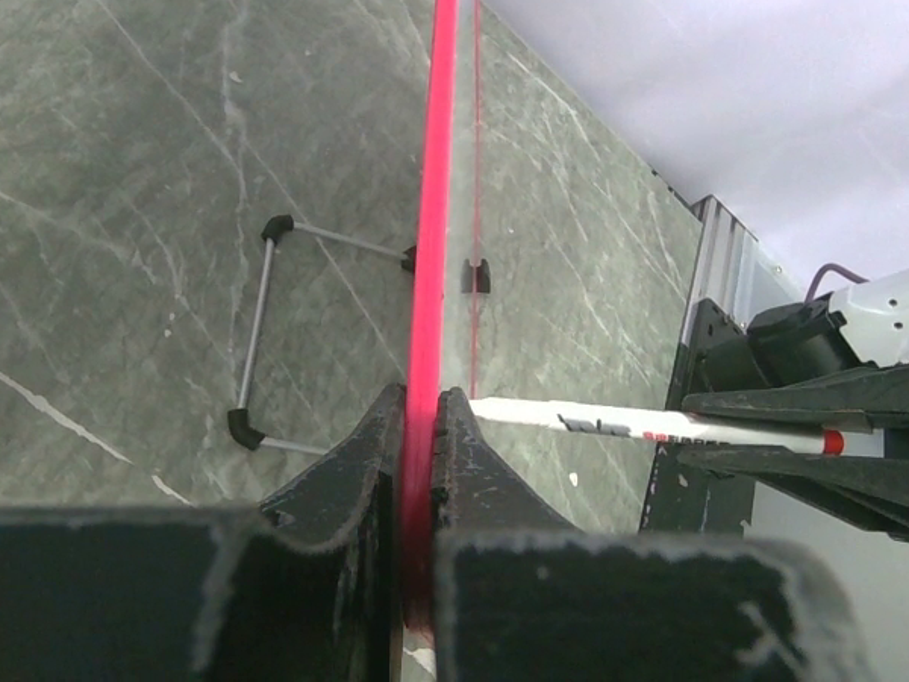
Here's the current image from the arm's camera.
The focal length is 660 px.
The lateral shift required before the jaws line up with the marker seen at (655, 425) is 7.3 centimeters right.
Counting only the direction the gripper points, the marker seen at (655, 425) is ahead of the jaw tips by 3.1 centimeters.
